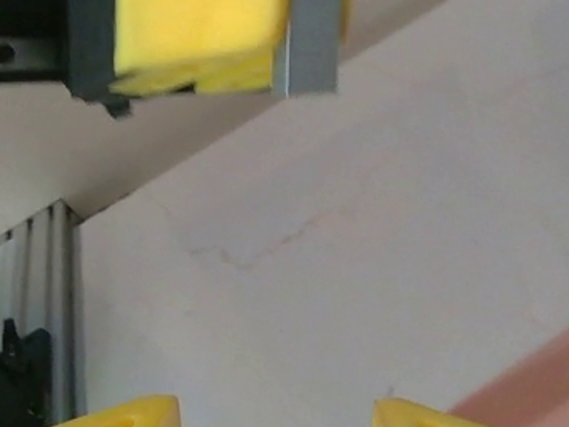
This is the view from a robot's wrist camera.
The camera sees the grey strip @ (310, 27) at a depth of 0.121 m.
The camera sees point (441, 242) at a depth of 0.431 m.
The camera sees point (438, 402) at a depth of 0.352 m.
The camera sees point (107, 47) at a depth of 0.132 m.
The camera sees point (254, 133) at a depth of 0.640 m.
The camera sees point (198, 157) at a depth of 0.658 m.
